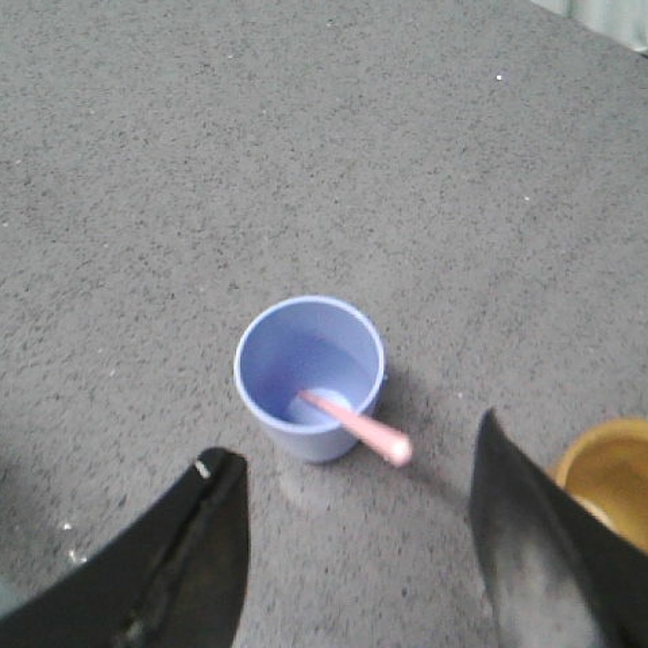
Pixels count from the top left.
How far away is the pale pink chopstick from the hand's fingertips in cm? Roughly is fine. Just the number. 13
How far ahead along the tool axis is the cup at pixel (639, 473) from the TCP in cm? Roughly is fine. Just the number. 20
Must the jaws be moved left so they line up with the cup at pixel (639, 473)? No.
